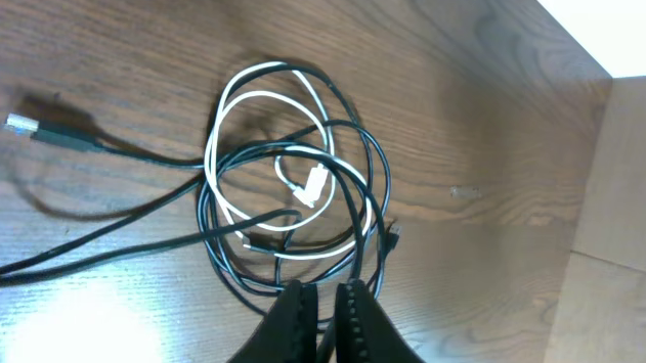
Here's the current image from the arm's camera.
What distance is the spot at (61, 13) from the camera at? [meters] Roughly is fine. 0.19 metres
Tell me how far into the scene the spot at (125, 105) sits, measured from the camera. [meters] Roughly is fine. 0.22 metres
Which one is closer to the lens, the spot at (497, 245) or the spot at (384, 166), in this image? The spot at (384, 166)
distance from the spot at (384, 166) to the spot at (125, 105)? [meters] Roughly is fine. 0.24 metres
Which has the larger distance to the camera, the spot at (102, 202) or the spot at (540, 139)? The spot at (540, 139)
Let me check the distance from the spot at (497, 245) to the spot at (61, 13). [meters] Roughly is fine. 0.61 metres
